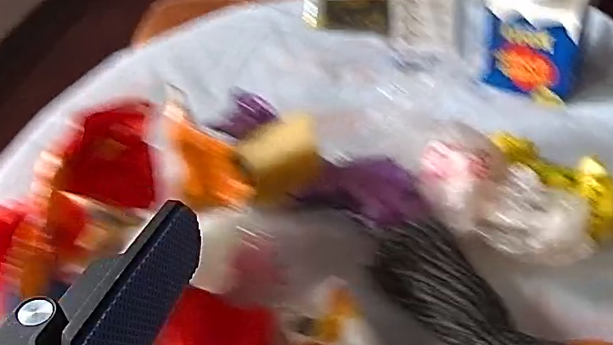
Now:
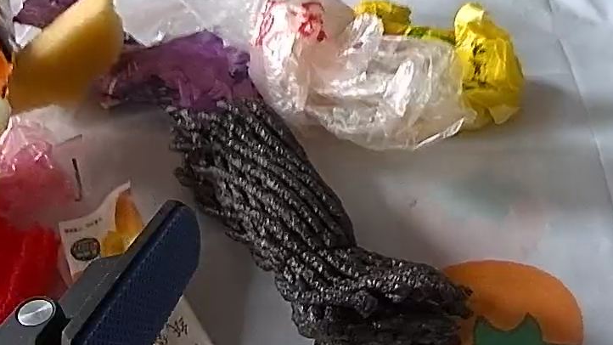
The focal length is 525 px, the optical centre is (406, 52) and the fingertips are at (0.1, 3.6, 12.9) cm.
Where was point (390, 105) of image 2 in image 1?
[542, 236]
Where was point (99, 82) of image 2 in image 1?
[292, 188]
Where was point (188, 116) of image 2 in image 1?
[377, 227]
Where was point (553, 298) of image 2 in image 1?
out of view
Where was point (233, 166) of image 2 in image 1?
[424, 270]
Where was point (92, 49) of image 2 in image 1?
[303, 170]
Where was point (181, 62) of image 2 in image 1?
[365, 180]
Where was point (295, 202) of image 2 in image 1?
[477, 299]
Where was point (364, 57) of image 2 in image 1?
[524, 199]
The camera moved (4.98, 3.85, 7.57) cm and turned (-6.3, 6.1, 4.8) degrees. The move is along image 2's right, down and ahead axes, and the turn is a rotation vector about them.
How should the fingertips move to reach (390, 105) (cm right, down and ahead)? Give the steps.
In image 1: (542, 236)
Lens distortion: too large to triangulate
Depth by eye: about 17.0 cm
Right of the camera = (x - centre x) * depth / focal length = (390 - 406) * 17.0 / 525 = -0.5 cm
Down from the camera = (y - centre y) * depth / focal length = (105 - 52) * 17.0 / 525 = 1.7 cm
From the fingertips = (right, down, depth) - fingertips = (-0.5, 1.7, 17.0) - (0.1, 3.6, 12.9) = (-0.6, -1.9, 4.1) cm
Between the fingers? no
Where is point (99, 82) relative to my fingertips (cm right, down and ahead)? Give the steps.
In image 1: (292, 188)
Lens distortion: too large to triangulate
Depth by eye: about 20.4 cm
Right of the camera: about -13.6 cm
Down from the camera: about 1.3 cm
From the fingertips = (right, down, depth) - fingertips = (-13.6, 1.3, 20.4) - (0.1, 3.6, 12.9) = (-13.7, -2.3, 7.5) cm
Between the fingers? no
